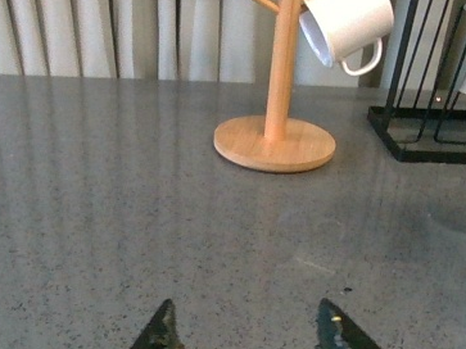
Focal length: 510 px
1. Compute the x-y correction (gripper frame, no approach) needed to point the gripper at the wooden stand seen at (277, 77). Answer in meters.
0.075 m right / 0.076 m down.
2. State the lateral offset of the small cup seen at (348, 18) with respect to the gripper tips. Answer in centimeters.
13.1 cm right.
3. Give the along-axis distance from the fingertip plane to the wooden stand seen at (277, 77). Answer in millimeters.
410 mm.
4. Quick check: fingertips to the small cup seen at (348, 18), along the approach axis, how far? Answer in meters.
0.393 m.
